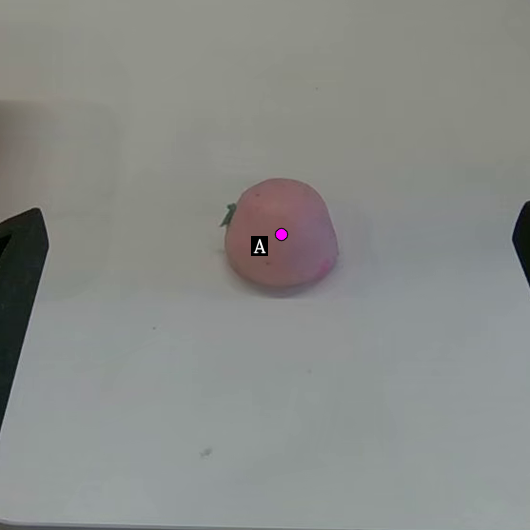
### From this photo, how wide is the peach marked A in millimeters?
Approx. 60 mm.

